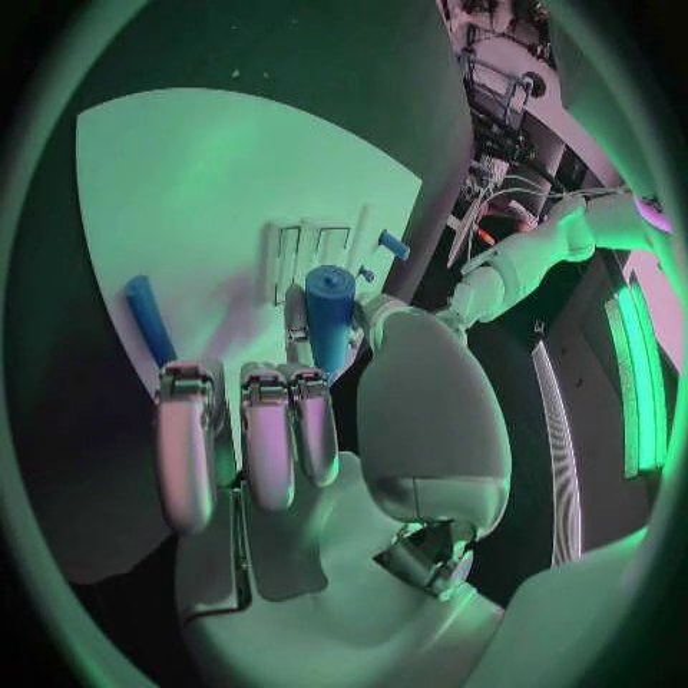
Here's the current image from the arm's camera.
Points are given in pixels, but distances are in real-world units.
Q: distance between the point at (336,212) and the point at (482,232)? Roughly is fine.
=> 1904 mm.
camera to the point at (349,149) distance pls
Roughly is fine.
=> 139 mm.
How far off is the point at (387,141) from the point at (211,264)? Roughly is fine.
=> 203 mm.
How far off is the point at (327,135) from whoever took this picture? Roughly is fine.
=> 117 mm.
